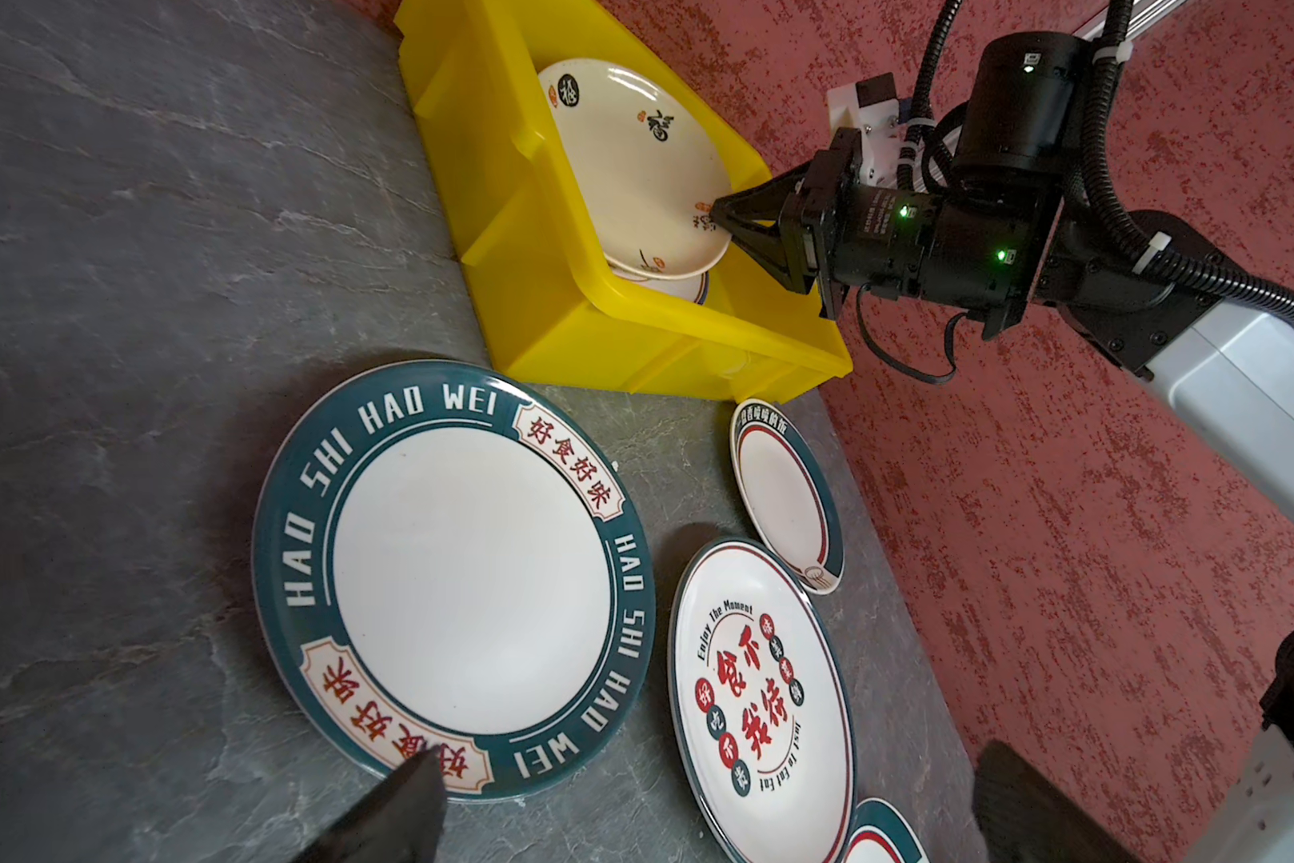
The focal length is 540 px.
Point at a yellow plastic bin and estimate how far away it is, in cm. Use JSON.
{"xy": [574, 325], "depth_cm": 27.2}
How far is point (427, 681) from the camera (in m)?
0.208
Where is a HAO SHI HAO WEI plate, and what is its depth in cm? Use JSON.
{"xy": [452, 565], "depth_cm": 23.5}
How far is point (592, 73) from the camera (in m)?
0.367
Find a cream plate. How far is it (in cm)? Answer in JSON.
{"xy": [648, 169], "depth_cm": 39.4}
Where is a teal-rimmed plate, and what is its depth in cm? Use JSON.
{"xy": [788, 499], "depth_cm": 52.4}
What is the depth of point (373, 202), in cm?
28.6
